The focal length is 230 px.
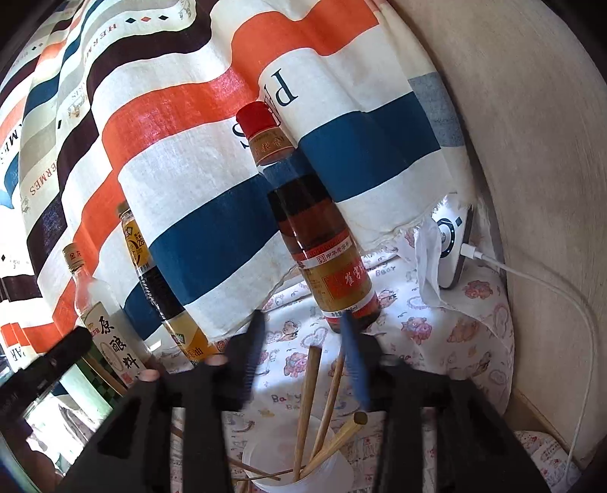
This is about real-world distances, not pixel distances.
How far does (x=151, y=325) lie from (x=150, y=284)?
0.105 metres

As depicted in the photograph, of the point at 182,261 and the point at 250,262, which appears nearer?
the point at 182,261

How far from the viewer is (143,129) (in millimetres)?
154

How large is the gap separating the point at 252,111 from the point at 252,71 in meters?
0.045

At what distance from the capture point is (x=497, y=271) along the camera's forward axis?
0.607 feet

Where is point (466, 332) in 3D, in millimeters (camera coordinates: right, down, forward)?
(164, 78, 184)

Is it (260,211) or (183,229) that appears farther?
(260,211)

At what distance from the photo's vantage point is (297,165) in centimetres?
20.3

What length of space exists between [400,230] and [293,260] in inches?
4.66

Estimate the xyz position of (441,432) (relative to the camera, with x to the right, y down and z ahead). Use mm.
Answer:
(48, 61, 52)

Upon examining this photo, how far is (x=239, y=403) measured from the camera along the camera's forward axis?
0.067m

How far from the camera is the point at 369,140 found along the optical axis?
17.0 centimetres

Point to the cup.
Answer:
(262,459)

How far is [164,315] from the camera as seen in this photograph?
0.225 metres

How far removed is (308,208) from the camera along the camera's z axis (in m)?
0.213

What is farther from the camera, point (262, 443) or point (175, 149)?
point (262, 443)

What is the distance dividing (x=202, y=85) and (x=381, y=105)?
0.202 meters

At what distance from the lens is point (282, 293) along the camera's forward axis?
0.328 metres
